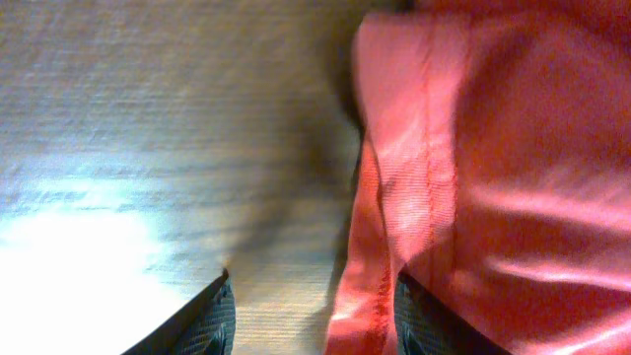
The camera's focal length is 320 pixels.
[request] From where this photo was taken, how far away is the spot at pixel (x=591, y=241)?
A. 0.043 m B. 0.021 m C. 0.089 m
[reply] C.
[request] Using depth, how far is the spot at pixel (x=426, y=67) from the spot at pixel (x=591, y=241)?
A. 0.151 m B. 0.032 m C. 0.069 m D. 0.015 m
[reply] C.
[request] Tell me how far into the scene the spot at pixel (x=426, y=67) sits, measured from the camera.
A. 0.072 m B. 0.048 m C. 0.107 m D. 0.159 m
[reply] A.
